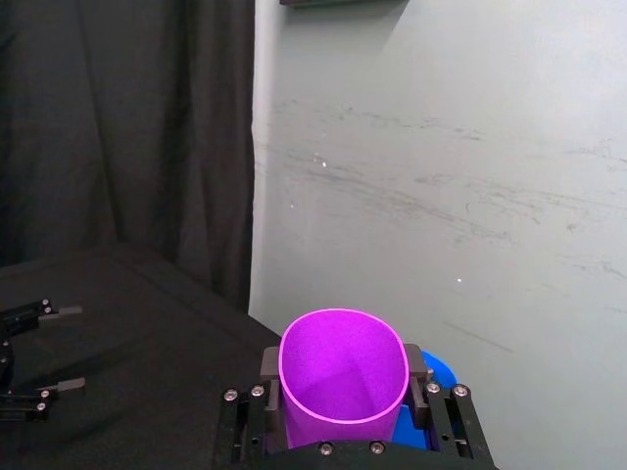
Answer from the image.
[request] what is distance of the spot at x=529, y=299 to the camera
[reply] Maybe 58.9 cm.
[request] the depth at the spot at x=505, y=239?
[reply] Close to 59.3 cm.
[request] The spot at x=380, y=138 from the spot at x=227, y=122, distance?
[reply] That's roughly 34.2 cm.
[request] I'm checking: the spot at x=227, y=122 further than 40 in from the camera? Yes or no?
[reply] no
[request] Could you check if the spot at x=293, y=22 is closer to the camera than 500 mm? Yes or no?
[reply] no
